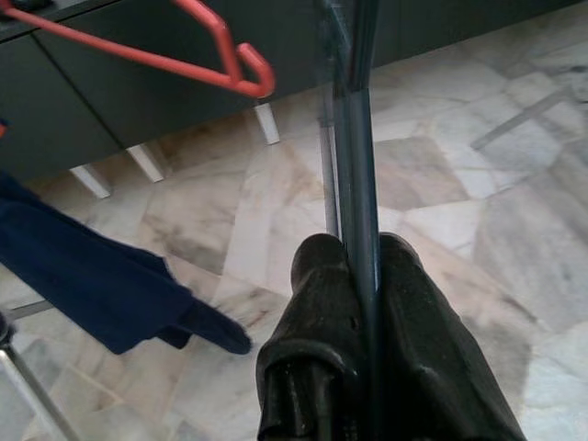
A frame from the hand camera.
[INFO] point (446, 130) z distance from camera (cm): 104.8
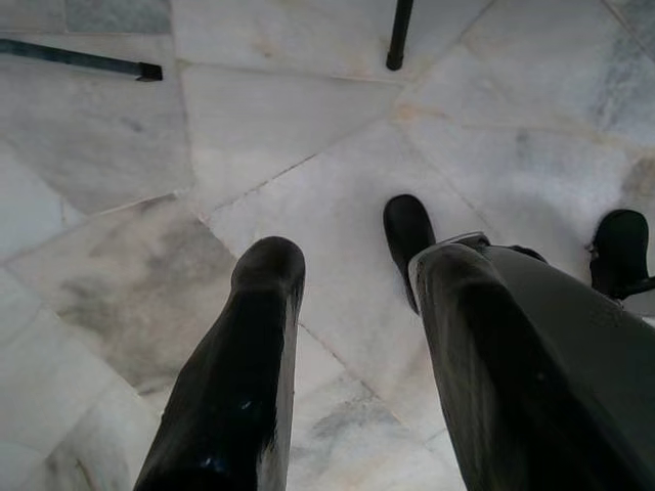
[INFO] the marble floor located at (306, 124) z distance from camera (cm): 62.8
